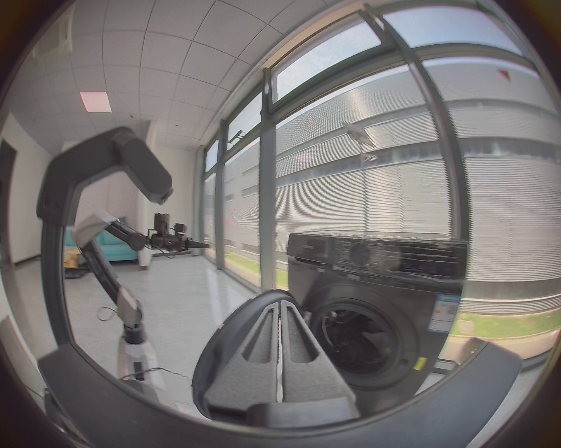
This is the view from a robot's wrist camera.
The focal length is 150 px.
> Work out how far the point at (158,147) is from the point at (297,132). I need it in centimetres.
404 cm
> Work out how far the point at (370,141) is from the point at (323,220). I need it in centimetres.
67 cm
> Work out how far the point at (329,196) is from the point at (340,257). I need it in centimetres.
76 cm
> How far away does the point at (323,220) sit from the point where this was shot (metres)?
1.14 m
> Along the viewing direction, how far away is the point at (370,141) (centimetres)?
86 cm
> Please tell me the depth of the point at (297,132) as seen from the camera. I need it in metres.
1.36 m
